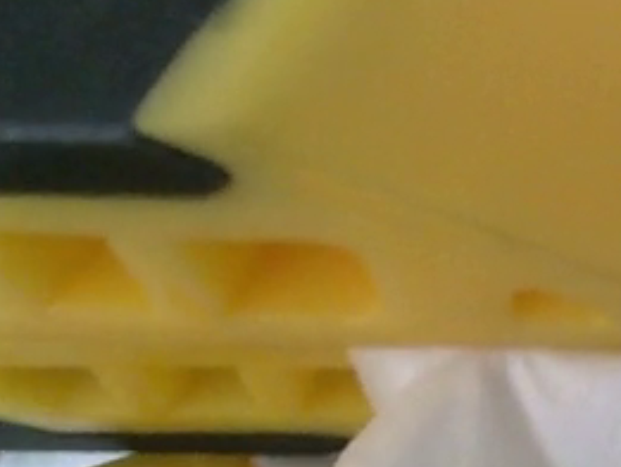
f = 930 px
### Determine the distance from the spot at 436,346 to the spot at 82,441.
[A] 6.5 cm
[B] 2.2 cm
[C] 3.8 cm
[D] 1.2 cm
C

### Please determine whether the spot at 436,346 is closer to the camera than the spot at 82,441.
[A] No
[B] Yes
B

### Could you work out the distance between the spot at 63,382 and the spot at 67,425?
0.5 cm

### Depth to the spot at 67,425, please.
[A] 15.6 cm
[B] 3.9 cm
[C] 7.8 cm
C

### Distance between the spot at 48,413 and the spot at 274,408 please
1.8 cm

